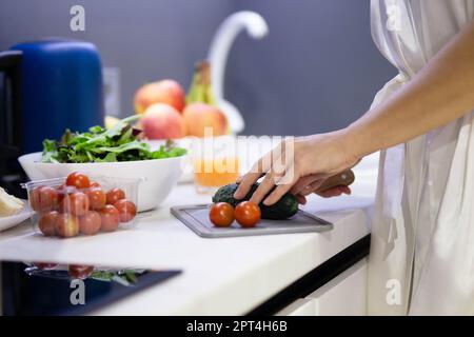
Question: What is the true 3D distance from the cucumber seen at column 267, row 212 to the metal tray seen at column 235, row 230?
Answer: 8.1 centimeters

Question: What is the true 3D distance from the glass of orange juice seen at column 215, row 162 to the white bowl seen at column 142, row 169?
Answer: 24.1 centimeters

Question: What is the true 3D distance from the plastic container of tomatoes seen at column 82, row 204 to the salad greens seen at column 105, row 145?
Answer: 20.7 centimeters

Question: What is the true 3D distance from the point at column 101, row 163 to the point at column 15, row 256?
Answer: 23.0 centimeters

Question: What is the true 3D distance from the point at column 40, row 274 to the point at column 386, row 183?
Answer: 54.2 centimeters

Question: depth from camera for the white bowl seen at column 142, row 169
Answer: 144.6 centimeters

